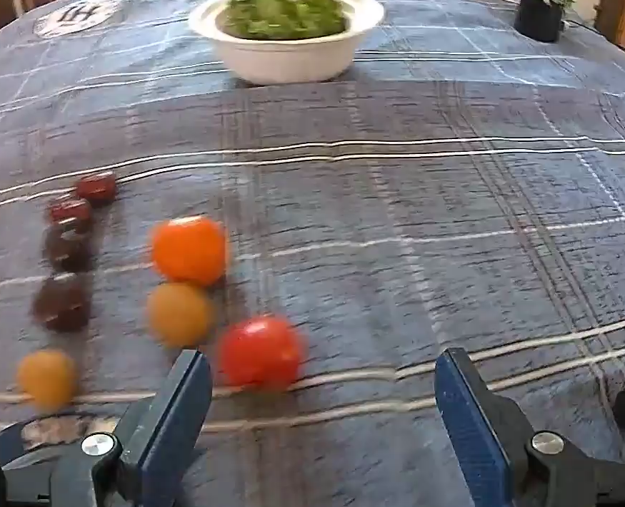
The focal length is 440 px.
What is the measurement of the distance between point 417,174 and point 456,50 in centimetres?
21.6

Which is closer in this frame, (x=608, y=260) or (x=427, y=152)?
(x=608, y=260)

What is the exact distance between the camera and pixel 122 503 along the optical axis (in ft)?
0.208

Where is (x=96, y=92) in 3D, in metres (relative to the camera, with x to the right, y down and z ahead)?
(-0.215, -0.158, 0.378)

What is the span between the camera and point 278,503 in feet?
0.518

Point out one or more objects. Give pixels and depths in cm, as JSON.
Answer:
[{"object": "red tomato", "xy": [262, 351], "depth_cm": 18.0}, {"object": "orange tomato", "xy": [188, 249], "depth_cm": 21.5}, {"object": "yellow-orange tomato", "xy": [180, 314], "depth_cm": 20.3}]

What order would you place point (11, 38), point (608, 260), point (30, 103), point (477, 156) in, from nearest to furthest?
point (608, 260) < point (477, 156) < point (30, 103) < point (11, 38)

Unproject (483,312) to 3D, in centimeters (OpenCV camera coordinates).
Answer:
(8.6, 3.0, 21.1)

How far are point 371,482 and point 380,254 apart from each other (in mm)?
121

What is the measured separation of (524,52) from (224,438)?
1.520 feet

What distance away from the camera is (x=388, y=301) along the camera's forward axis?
0.715 ft

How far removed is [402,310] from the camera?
0.213 m

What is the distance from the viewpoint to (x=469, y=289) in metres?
0.220

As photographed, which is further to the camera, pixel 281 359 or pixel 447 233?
pixel 447 233

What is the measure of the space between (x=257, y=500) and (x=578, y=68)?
48.3 cm

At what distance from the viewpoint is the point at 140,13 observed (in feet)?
1.661

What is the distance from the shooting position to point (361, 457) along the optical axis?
169 millimetres

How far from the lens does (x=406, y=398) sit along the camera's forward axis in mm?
184
